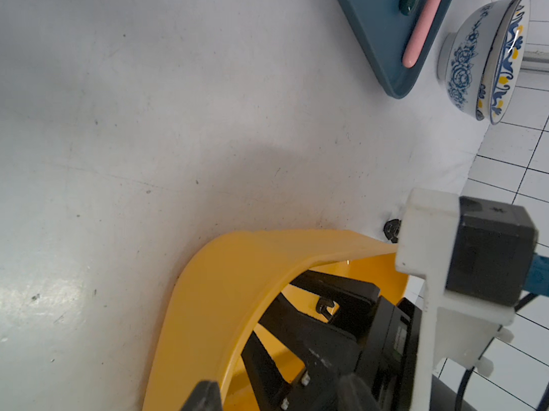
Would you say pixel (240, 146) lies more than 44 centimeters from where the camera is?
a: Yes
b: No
b: No
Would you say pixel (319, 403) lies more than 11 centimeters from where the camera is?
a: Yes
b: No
a: Yes
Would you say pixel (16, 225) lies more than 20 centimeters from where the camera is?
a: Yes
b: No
b: No
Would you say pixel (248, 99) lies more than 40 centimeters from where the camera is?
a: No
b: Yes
a: No
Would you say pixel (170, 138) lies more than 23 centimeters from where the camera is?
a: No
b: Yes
a: No
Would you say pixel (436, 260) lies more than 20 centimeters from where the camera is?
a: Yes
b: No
b: No
